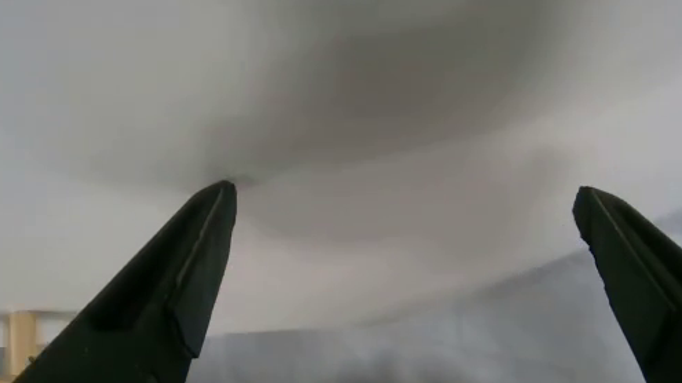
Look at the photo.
### How far into the scene is pixel (x=521, y=361), counting from the camera, in metres? Number only.
0.588

### Please tell me the depth of pixel (x=587, y=321) as seen from the camera. Answer in metres. Number only.
0.558

### what's the real distance pixel (x=597, y=374) to pixel (x=525, y=360)
Answer in metres. Number only.
0.088

### How far apart, point to point, are pixel (x=485, y=369) and pixel (x=521, y=361), in metres? Number only.
0.051

